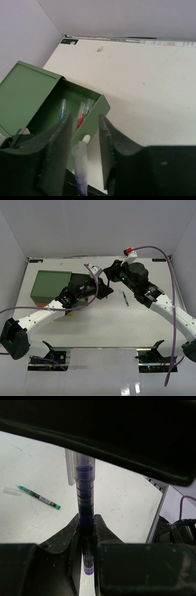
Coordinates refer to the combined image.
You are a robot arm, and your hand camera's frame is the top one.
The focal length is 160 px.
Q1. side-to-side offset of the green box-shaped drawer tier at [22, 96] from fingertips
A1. left: 0.168 m

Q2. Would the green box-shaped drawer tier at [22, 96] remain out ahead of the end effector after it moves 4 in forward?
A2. yep

